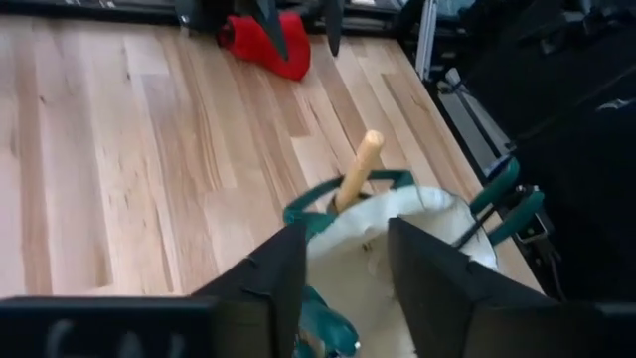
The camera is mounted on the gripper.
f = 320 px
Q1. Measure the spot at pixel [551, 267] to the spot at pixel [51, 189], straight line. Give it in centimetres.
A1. about 65.5 centimeters

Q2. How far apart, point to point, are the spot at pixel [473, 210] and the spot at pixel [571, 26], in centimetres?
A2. about 52.7 centimeters

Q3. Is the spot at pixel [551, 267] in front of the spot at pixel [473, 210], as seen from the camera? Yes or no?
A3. no

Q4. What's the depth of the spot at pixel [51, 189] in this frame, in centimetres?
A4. about 30.3 centimeters

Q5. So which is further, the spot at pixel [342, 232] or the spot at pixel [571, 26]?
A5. the spot at pixel [571, 26]

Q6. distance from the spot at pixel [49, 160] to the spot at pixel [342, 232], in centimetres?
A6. about 29.8 centimeters

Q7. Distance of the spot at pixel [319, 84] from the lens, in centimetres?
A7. about 51.6 centimeters

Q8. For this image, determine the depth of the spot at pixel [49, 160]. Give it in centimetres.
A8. about 31.4 centimeters

